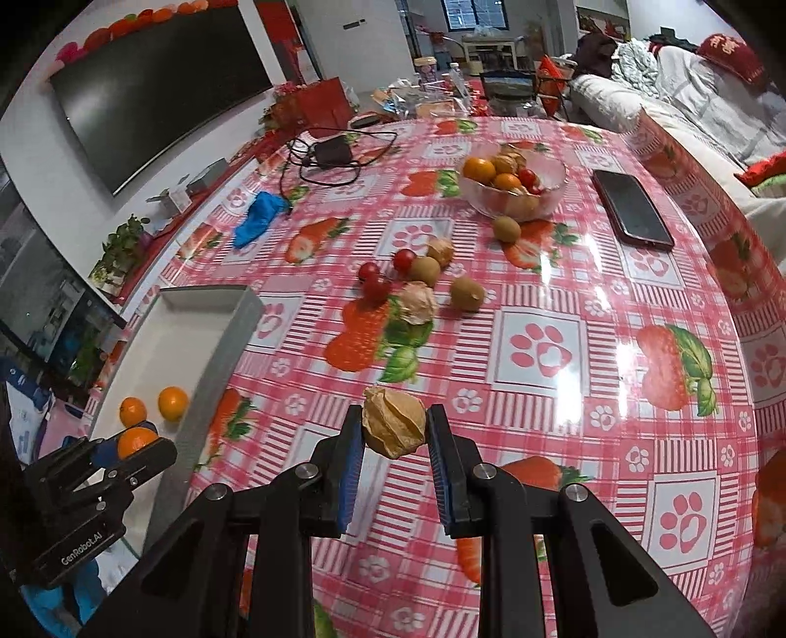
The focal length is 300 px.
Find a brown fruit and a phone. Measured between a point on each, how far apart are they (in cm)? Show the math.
Brown fruit: at (467, 295), depth ~ 22.3 cm
Phone: at (637, 222), depth ~ 23.8 cm
Offset across the image ~ 23.2 cm
Depth offset = 23.8 - 22.3 = 1.5 cm
Straight-line distance = sqrt(offset across the image**2 + depth offset**2) = sqrt(23.2**2 + 1.5**2) = 23.2 cm
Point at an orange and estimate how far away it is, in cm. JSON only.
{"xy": [173, 402], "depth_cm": 21.7}
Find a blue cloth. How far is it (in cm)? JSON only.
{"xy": [268, 204], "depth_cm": 40.0}
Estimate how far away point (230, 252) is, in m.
0.399
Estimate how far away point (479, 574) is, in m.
0.128
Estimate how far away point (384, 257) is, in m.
0.297
